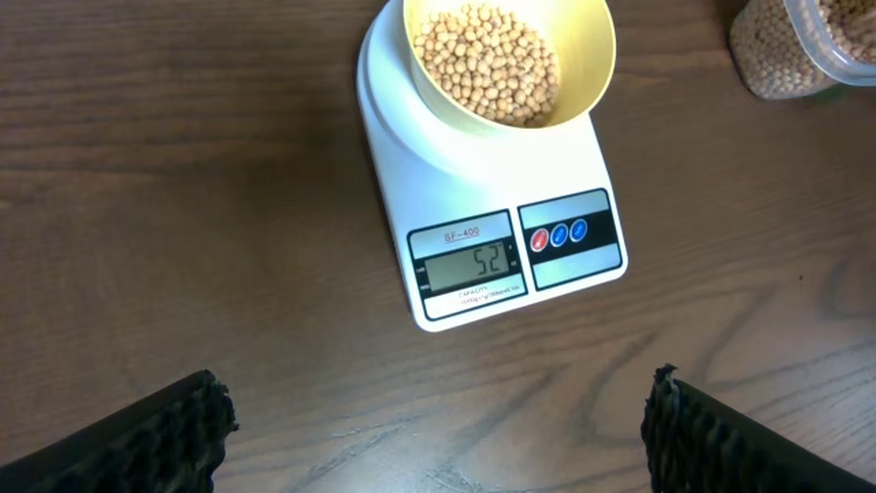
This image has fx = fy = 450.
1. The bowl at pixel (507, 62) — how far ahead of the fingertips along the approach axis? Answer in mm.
225 mm
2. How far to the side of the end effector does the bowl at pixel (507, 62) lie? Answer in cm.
4.1 cm to the right
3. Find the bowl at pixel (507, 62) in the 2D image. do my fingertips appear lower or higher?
lower
